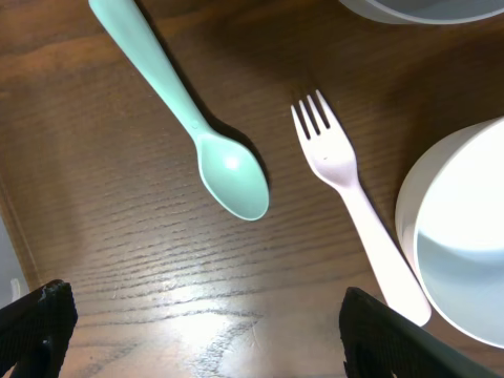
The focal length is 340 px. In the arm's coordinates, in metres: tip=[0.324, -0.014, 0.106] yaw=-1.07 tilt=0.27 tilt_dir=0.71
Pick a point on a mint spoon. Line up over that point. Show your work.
Mint spoon: pixel (230, 169)
Where the gripper would land: (214, 212)
Error right in the image ≈ 0.010 m
Error up in the image ≈ 0.028 m
Image right, in the arm's axes = (cos(yaw), sin(yaw)) = (cos(-1.07), sin(-1.07)) = (0.480, -0.877)
Image up, in the arm's axes = (-sin(yaw), cos(yaw)) = (0.877, 0.480)
Move = error right * image right + error up * image up = 0.010 * (0.480, -0.877) + 0.028 * (0.877, 0.480) = (0.029, 0.005) m
New position = tip + move = (0.324, -0.014) + (0.029, 0.005) = (0.353, -0.009) m
Length of the move = sqrt(0.029^2 + 0.005^2) = 0.029 m
Lined up to begin with (within 0.02 m)? 0.029 >= 0.02, so no
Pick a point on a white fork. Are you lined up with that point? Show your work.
White fork: pixel (326, 145)
Where the gripper would land: (214, 212)
Error right in the image ≈ 0.064 m
Error up in the image ≈ 0.042 m
Image right, in the arm's axes = (cos(yaw), sin(yaw)) = (cos(-1.07), sin(-1.07)) = (0.480, -0.877)
Image up, in the arm's axes = (-sin(yaw), cos(yaw)) = (0.877, 0.480)
Move = error right * image right + error up * image up = 0.064 * (0.480, -0.877) + 0.042 * (0.877, 0.480) = (0.068, -0.036) m
New position = tip + move = (0.324, -0.014) + (0.068, -0.036) = (0.392, -0.050) m
Length of the move = sqrt(0.068^2 + (-0.036)^2) = 0.077 m
Lined up (within 0.02 m)? 0.077 >= 0.02, so no
